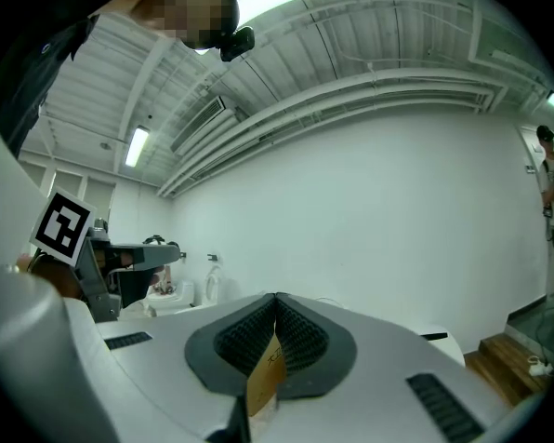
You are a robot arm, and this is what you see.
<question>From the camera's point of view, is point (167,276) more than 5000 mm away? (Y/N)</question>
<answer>N.</answer>
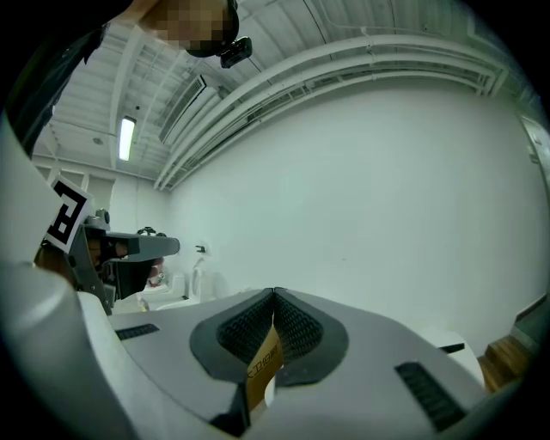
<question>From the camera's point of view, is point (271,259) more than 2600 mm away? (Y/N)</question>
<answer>N.</answer>
